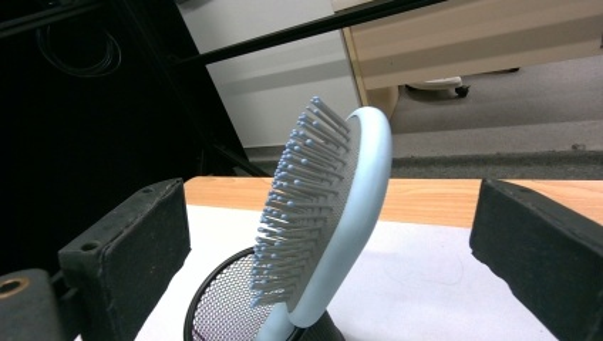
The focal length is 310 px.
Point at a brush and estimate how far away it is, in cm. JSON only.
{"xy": [332, 174], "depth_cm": 11.8}
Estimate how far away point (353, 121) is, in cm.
12.8
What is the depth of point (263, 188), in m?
0.511
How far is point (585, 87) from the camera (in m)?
1.391
